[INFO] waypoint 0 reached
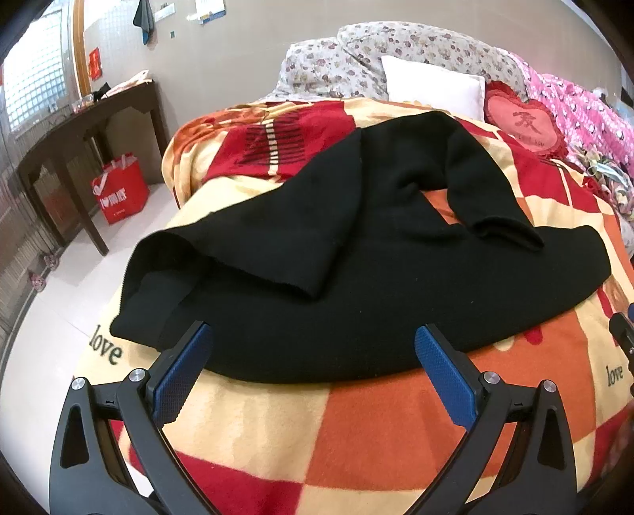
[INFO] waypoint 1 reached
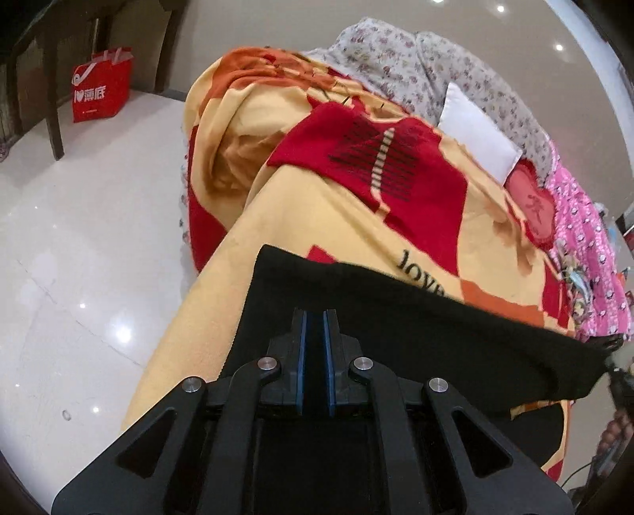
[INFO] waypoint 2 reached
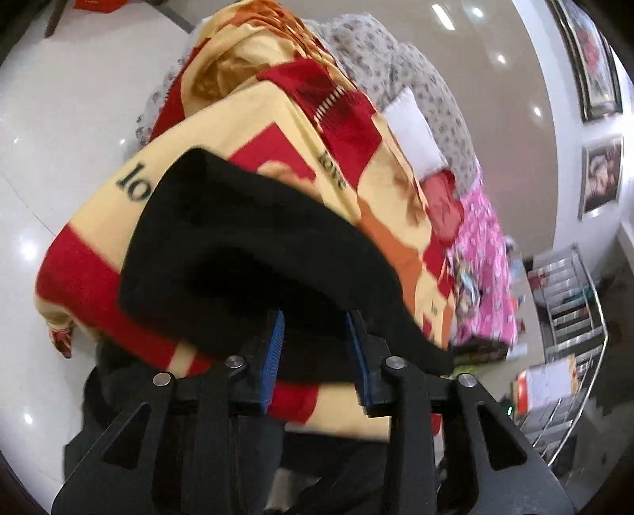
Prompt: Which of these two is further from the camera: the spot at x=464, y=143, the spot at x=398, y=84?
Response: The spot at x=464, y=143, it's more distant.

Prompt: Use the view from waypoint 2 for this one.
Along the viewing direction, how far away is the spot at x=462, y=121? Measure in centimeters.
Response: The depth is 89.9 cm.

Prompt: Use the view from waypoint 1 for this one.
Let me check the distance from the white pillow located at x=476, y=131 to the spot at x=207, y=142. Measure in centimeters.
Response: About 81.8 cm apart.

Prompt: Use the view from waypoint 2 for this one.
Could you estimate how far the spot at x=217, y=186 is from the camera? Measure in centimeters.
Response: Its depth is about 13.4 cm.

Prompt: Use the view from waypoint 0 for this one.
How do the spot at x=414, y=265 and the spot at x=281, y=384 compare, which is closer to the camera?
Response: The spot at x=281, y=384, by the look of it.

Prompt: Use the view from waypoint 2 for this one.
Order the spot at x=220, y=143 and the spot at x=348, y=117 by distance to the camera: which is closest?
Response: The spot at x=220, y=143 is nearer the lens.

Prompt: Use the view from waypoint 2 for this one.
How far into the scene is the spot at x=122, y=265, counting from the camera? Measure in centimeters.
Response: 10.4 cm.

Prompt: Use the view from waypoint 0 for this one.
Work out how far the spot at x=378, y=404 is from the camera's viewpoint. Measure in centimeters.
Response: The depth is 12.5 cm.

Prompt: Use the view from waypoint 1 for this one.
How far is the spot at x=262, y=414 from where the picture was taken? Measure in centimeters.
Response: That's 6.3 cm.

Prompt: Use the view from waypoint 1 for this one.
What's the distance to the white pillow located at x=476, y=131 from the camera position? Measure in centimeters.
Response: Roughly 61.3 cm from the viewpoint.

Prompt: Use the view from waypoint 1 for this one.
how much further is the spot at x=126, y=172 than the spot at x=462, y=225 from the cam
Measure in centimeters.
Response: 42.3 cm more distance.

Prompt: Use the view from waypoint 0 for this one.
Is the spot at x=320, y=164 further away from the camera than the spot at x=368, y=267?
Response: yes

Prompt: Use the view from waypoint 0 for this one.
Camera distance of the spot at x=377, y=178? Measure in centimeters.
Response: I'd say 24.5 cm.

